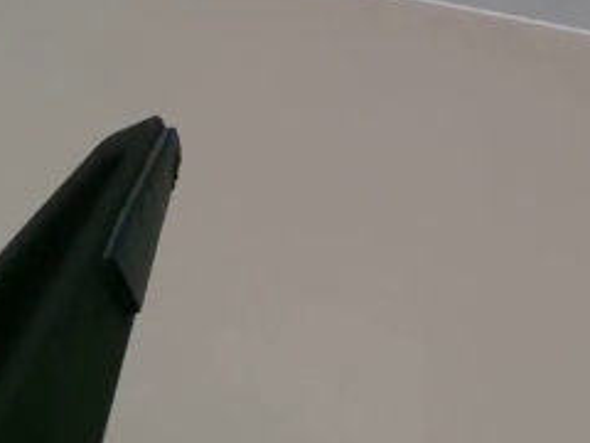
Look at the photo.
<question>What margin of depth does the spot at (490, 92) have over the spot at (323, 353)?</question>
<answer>About 16.9 centimetres</answer>
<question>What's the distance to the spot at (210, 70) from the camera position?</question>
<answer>About 52.9 centimetres</answer>
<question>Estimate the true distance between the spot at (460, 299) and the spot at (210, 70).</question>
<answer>About 22.9 centimetres</answer>
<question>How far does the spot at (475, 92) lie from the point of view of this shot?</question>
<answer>About 54.7 centimetres</answer>
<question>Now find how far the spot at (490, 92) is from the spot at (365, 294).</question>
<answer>About 21.5 centimetres</answer>
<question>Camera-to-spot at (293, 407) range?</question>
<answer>About 35.9 centimetres</answer>
